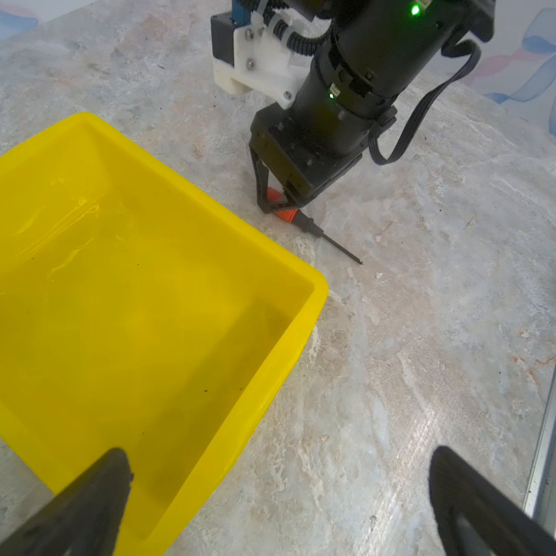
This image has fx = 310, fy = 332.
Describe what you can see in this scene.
A black robot arm reaches down from the top of the view to a tool with a red handle and a thin dark shaft, which looks like a screwdriver. A yellow plastic bin sits on the left, on a mottled grey and beige stone-look surface. The blurry dark fingers of the camera's own gripper show at the bottom edge.
Could you estimate how far the bin at (x=176, y=182) is from the fingertips of the gripper?
About 19.7 cm
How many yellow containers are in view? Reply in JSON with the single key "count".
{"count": 1}
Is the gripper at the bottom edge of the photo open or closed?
It's open.
